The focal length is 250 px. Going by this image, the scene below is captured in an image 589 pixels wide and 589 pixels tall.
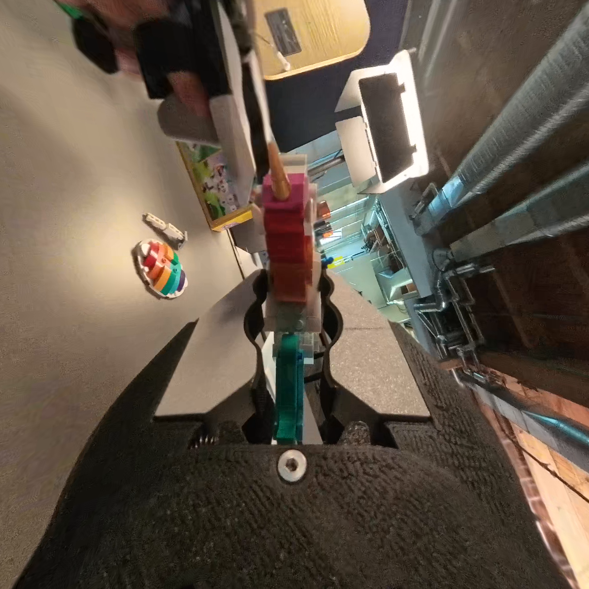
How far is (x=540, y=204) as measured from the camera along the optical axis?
7.137 feet

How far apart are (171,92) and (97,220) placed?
0.379 feet

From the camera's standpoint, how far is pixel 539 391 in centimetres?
344.1

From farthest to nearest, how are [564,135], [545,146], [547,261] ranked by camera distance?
[547,261] > [545,146] > [564,135]

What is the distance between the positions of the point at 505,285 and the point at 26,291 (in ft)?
14.757

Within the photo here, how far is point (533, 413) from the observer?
3.030m

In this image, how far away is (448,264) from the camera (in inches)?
169.74

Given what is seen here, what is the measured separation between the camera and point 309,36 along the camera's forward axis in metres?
0.417

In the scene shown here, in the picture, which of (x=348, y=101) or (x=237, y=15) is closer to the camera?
(x=237, y=15)

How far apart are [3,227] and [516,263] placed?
14.616ft

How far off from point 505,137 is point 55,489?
3146mm

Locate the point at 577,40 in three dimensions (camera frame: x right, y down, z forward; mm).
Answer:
(1633, -1463, 1426)

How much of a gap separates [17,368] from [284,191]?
158 mm

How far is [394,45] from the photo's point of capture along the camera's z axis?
1.541 metres

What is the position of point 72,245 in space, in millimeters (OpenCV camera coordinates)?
(-156, -35, 174)

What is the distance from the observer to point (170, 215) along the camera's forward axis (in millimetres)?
309

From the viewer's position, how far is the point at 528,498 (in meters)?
4.438

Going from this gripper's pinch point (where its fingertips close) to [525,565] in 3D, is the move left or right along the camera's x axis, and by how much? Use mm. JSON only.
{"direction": "right", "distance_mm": 38}

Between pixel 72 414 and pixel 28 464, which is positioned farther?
pixel 72 414

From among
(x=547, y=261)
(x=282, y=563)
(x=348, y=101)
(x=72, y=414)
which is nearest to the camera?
(x=282, y=563)

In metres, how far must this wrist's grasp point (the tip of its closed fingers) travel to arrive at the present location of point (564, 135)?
3.599

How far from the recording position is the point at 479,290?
4.108m

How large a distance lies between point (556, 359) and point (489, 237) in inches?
72.57

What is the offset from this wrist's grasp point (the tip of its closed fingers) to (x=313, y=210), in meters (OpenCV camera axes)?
(0.008, -0.023, -0.046)

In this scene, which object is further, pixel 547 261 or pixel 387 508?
pixel 547 261

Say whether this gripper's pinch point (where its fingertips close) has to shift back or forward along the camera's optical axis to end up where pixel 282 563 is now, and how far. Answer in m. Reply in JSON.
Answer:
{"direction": "back", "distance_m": 0.114}

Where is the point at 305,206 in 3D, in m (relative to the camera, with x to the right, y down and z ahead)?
(0.004, -0.035, 0.099)
